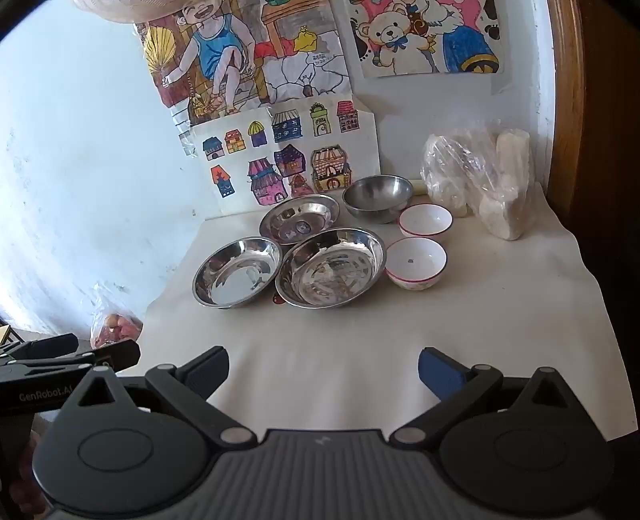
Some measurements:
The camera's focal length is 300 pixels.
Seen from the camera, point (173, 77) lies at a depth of 44 centimetres.
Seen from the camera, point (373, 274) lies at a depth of 40 centimetres.
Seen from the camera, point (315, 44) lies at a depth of 40 centimetres.
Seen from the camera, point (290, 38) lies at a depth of 39 centimetres.
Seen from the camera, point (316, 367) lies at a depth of 36 centimetres.
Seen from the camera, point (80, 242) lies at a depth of 82 centimetres.
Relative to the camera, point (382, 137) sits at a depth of 52 centimetres.
